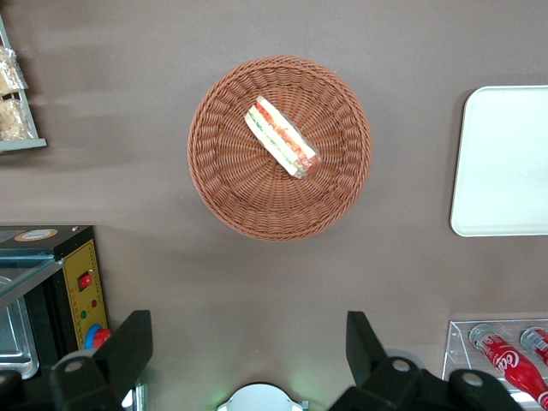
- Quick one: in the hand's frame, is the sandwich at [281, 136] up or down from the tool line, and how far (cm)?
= 10.4 up
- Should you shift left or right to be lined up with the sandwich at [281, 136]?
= right
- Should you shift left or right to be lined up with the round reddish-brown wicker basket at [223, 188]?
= left
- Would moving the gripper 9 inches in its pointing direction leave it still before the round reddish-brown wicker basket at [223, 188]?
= Yes
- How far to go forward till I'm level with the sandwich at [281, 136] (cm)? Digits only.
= 33.7
